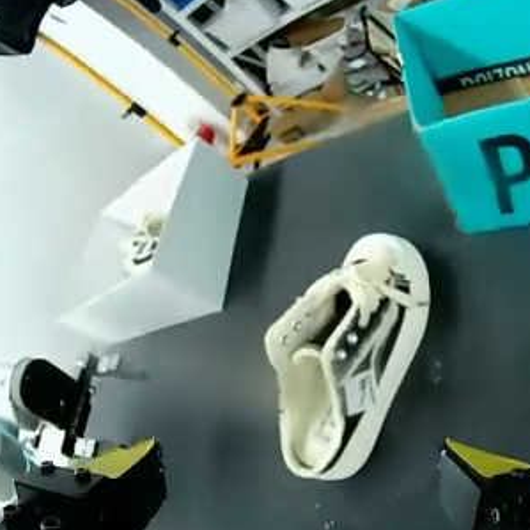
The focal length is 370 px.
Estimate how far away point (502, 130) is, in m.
0.241
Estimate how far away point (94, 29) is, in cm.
141.4
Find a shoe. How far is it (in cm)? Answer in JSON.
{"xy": [342, 348], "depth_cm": 31.2}
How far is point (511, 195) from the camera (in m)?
0.305
